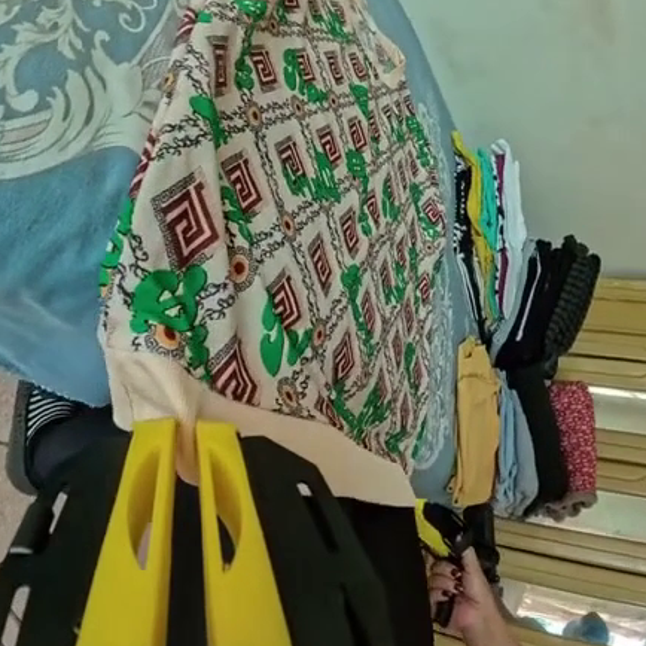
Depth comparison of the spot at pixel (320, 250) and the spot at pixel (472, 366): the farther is the spot at pixel (472, 366).
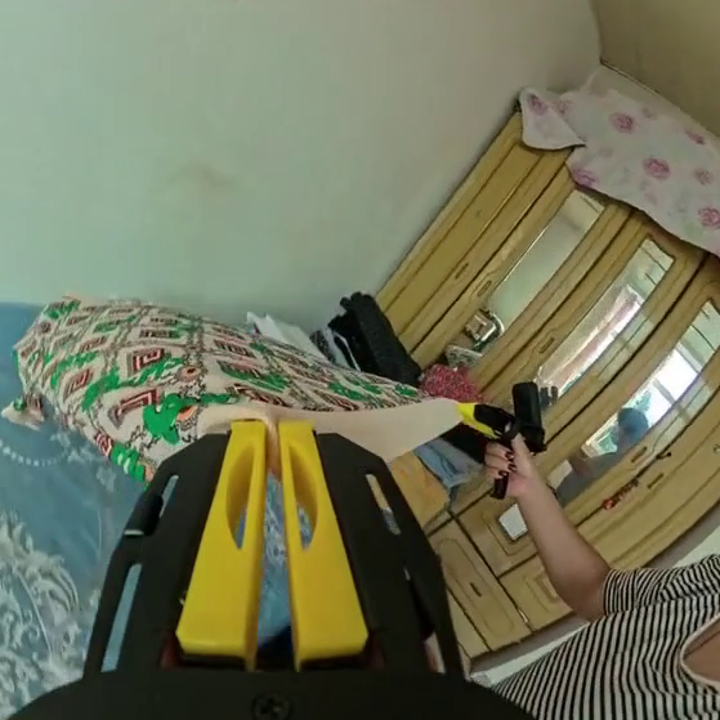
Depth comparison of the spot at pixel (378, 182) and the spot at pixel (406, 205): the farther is the spot at pixel (406, 205).
